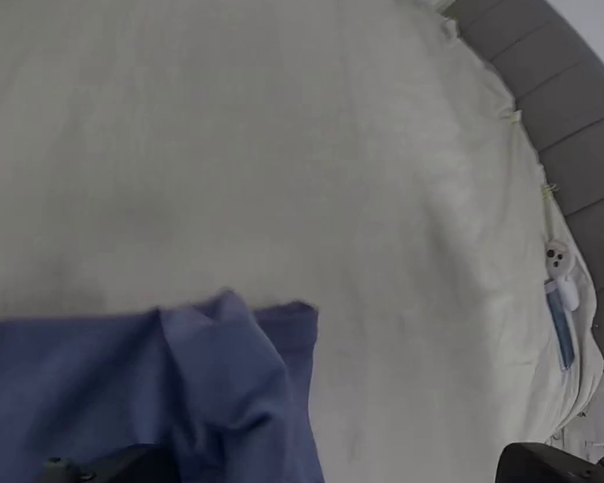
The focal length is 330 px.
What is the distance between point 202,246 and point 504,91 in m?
0.778

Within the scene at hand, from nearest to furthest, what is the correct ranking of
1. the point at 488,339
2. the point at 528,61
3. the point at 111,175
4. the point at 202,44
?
1. the point at 111,175
2. the point at 202,44
3. the point at 488,339
4. the point at 528,61

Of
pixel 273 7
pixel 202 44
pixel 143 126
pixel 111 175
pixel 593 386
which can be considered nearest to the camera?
pixel 111 175

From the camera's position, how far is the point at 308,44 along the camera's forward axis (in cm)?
33.7

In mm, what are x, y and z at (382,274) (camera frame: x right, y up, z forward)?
(66, -26, 263)

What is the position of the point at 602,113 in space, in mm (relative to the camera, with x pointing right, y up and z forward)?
(603, 301, 462)

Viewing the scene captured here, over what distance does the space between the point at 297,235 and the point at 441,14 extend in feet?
3.441

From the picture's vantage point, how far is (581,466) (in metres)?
0.047

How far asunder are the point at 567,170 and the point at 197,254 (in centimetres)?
71.5

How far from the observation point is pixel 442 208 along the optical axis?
347 mm

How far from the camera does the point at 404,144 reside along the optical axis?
352 mm

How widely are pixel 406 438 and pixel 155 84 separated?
333 mm

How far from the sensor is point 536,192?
0.531 metres

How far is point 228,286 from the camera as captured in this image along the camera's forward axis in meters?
0.195

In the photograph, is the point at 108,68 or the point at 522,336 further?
the point at 522,336

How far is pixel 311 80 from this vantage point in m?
0.312

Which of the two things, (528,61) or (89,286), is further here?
(528,61)

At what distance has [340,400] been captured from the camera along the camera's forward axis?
0.202 m

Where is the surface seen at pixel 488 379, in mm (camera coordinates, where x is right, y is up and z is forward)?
(198, -143, 290)

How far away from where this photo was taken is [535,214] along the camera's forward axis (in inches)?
19.45

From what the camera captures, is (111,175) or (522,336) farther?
(522,336)

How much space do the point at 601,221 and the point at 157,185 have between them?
0.717m

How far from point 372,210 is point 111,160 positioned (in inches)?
8.17
